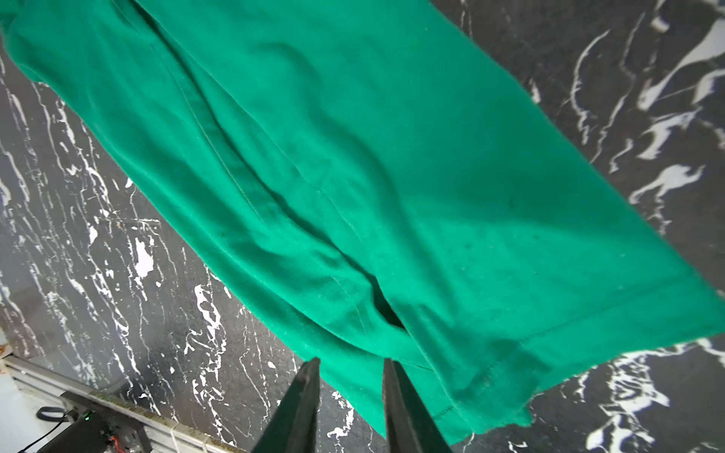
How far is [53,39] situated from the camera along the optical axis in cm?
19.4

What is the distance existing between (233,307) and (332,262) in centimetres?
12.0

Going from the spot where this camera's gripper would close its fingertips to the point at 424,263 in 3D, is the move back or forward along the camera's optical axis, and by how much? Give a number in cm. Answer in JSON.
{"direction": "forward", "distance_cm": 4.9}

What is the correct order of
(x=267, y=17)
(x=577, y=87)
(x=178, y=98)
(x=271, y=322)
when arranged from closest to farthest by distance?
(x=577, y=87), (x=267, y=17), (x=178, y=98), (x=271, y=322)

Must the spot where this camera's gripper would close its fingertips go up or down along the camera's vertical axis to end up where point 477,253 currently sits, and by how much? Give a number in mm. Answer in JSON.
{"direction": "up", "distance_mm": 39}

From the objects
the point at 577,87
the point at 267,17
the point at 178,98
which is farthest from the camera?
the point at 178,98

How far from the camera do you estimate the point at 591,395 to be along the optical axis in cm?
14.6

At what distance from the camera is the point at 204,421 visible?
1.014ft

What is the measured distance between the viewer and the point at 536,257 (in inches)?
4.99

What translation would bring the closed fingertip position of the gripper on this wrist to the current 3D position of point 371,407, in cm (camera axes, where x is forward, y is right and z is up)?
(10.7, 1.6, -8.2)

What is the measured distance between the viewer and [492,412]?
6.20 inches

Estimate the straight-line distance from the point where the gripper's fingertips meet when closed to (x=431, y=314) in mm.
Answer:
75

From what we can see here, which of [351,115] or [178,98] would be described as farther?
[178,98]

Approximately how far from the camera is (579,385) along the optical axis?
0.146 m

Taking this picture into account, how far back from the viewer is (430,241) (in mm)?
141

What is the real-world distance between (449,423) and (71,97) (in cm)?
37.8

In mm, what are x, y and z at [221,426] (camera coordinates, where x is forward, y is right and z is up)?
(298, -152, -216)

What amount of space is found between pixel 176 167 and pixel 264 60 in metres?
0.106

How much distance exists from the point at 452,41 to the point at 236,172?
0.141 m

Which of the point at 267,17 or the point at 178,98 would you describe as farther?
the point at 178,98

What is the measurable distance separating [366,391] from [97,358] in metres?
0.412

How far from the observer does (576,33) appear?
10.6 centimetres

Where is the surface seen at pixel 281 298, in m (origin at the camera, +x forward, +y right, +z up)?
(0.197, -0.055, -0.050)

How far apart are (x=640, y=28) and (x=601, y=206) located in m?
0.066

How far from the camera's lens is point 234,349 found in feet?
0.810

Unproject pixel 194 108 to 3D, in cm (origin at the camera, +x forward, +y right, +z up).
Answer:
(16.4, -10.2, 7.3)
